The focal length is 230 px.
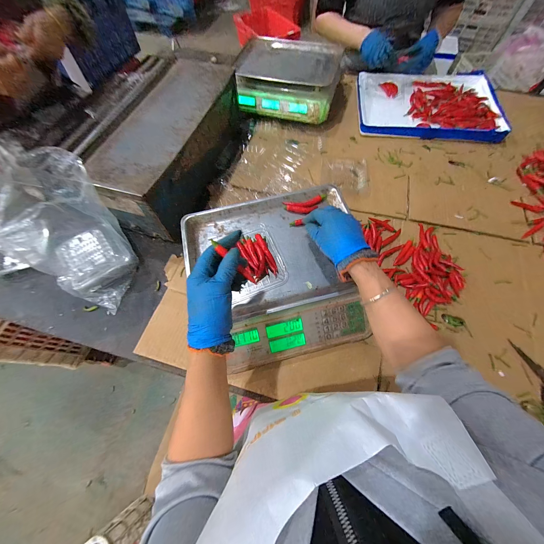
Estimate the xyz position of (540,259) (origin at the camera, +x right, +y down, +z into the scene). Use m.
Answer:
(0.629, -0.028, 0.543)

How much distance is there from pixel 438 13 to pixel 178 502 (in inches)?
53.95

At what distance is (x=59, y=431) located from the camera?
1.16m

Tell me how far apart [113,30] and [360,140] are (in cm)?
144.4

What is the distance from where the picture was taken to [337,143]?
2.380 ft

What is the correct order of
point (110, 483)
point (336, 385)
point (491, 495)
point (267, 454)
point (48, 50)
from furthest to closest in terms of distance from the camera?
1. point (110, 483)
2. point (48, 50)
3. point (336, 385)
4. point (267, 454)
5. point (491, 495)

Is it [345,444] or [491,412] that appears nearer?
[345,444]

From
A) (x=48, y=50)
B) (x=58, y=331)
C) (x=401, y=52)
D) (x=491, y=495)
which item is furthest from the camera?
(x=401, y=52)

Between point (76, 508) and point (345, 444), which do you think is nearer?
point (345, 444)

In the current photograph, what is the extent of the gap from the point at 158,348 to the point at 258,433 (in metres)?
0.32

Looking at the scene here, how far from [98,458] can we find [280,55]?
1.81 m

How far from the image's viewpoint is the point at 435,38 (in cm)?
72.2

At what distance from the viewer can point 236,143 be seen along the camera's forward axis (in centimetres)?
71.4

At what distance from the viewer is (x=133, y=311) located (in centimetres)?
52.0

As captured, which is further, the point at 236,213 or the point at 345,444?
the point at 236,213

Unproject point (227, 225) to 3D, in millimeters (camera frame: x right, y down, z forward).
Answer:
(-93, -98, 485)

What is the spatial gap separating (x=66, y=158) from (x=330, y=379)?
65.0cm

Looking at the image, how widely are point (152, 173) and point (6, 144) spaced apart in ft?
1.76

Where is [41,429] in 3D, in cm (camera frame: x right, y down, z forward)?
(-114.2, 77.8, 114.6)

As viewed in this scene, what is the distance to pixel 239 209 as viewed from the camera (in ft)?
1.60

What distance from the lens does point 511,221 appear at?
0.58 meters

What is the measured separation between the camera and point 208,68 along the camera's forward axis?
62.3 cm

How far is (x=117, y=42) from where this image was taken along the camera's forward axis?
1.22 metres
